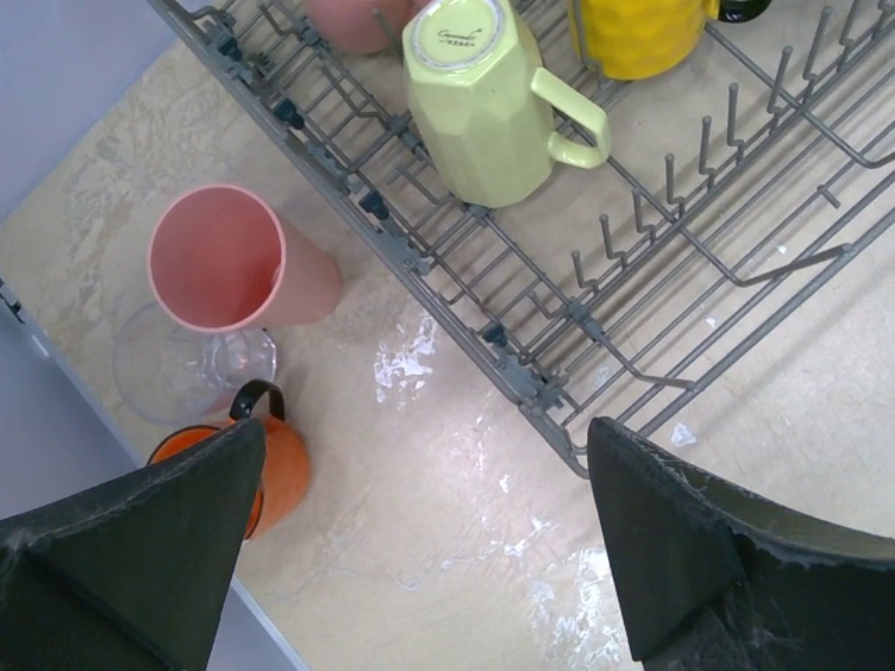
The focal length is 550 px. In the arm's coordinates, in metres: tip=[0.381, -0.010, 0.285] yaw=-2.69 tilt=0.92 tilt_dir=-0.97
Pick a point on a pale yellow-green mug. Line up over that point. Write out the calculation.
Pale yellow-green mug: pixel (483, 97)
Spot straight below the gripper: (503, 398)
Offset right in the image ~ 0.002 m
Offset up in the image ~ 0.157 m
Image right, in the arm's axes = (cos(yaw), sin(yaw)) = (cos(-2.69), sin(-2.69)) = (-0.900, -0.436)
Image up, in the arm's axes = (-sin(yaw), cos(yaw)) = (0.436, -0.900)
Move = offset right * image right + offset up * image up = 0.002 * (-0.900, -0.436) + 0.157 * (0.436, -0.900) = (0.067, -0.142) m
Target = tip + move = (0.381, -0.010) + (0.067, -0.142) = (0.448, -0.152) m
Length of the move = sqrt(0.067**2 + (-0.142)**2) = 0.157 m
Lined up before the move (within 0.02 m)? 0.157 >= 0.02, so no
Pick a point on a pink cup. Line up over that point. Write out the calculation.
Pink cup: pixel (231, 269)
Spot straight below the gripper: (503, 398)
Offset right in the image ~ -0.186 m
Offset up in the image ~ 0.091 m
Image right, in the arm's axes = (cos(yaw), sin(yaw)) = (cos(-2.69), sin(-2.69)) = (-0.900, -0.436)
Image up, in the arm's axes = (-sin(yaw), cos(yaw)) = (0.436, -0.900)
Move = offset right * image right + offset up * image up = -0.186 * (-0.900, -0.436) + 0.091 * (0.436, -0.900) = (0.207, -0.001) m
Target = tip + move = (0.381, -0.010) + (0.207, -0.001) = (0.588, -0.011) m
Length of the move = sqrt(0.207**2 + (-0.001)**2) = 0.207 m
Lined up before the move (within 0.02 m)? 0.207 >= 0.02, so no
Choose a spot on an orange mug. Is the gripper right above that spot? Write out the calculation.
Orange mug: pixel (284, 482)
Spot straight below the gripper: (503, 398)
Offset right in the image ~ -0.150 m
Offset up in the image ~ -0.059 m
Image right, in the arm's axes = (cos(yaw), sin(yaw)) = (cos(-2.69), sin(-2.69)) = (-0.900, -0.436)
Image up, in the arm's axes = (-sin(yaw), cos(yaw)) = (0.436, -0.900)
Move = offset right * image right + offset up * image up = -0.150 * (-0.900, -0.436) + (-0.059) * (0.436, -0.900) = (0.109, 0.118) m
Target = tip + move = (0.381, -0.010) + (0.109, 0.118) = (0.490, 0.108) m
Length of the move = sqrt(0.109**2 + 0.118**2) = 0.161 m
Lined up (within 0.02 m)? 0.161 >= 0.02, so no
